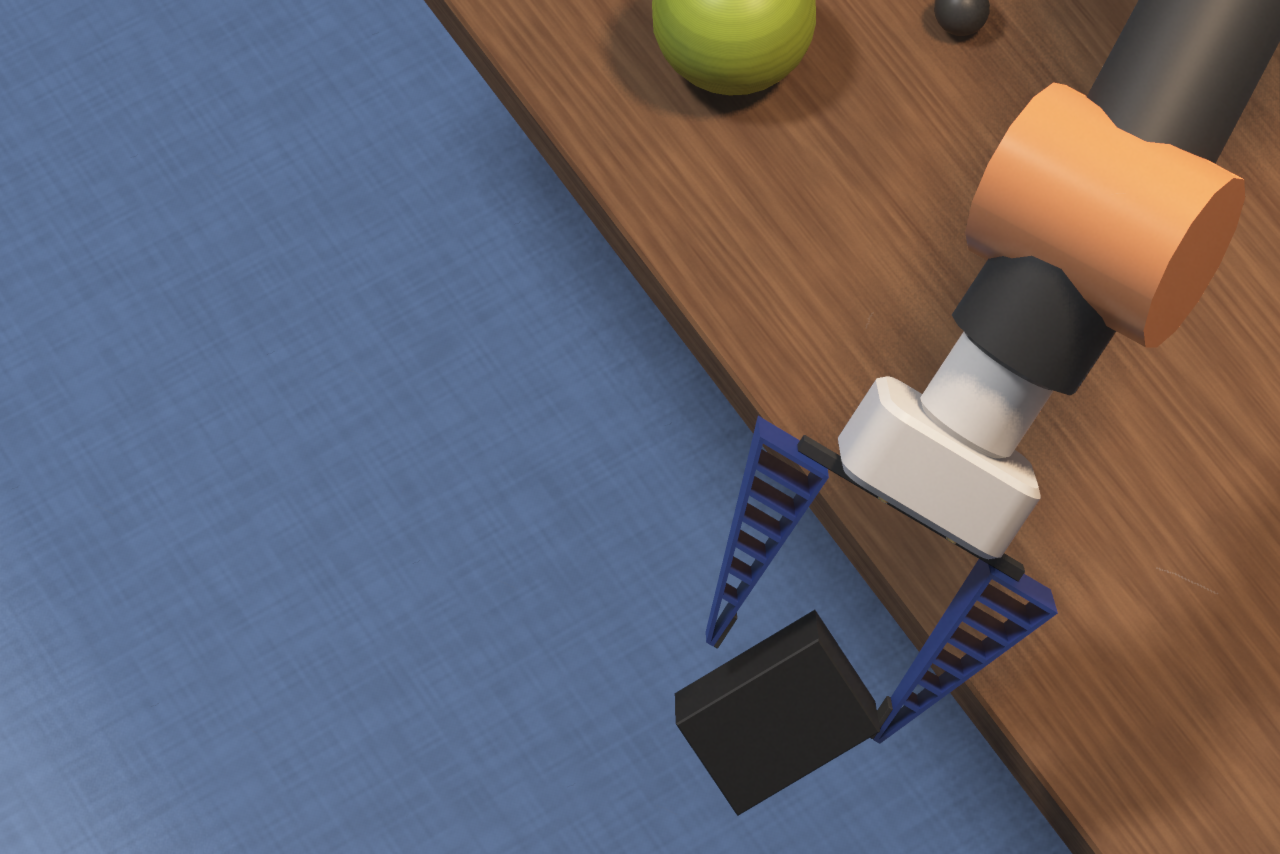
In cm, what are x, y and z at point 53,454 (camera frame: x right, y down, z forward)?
(-38.1, 1.8, 278.5)

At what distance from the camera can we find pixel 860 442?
1.78 meters

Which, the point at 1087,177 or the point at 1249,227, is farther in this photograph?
the point at 1249,227

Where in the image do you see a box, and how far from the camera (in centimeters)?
(776,712), 182.0 centimeters

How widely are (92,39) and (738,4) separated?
1003 millimetres

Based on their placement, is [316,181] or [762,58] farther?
[316,181]

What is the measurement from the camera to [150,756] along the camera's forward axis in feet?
8.74

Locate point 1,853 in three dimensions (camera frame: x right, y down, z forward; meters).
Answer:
(-0.392, 0.262, 2.633)

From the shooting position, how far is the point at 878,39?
2131 mm

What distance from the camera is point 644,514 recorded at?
2.75m

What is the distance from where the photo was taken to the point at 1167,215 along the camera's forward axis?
173.3 cm

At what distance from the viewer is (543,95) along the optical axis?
211.9 cm

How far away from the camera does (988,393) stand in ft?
5.84

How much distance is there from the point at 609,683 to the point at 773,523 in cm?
87.2

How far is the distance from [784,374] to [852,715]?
0.838 feet

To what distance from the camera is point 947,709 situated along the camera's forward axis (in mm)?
2665

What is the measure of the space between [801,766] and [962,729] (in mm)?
842

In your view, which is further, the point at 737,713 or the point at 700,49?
the point at 700,49
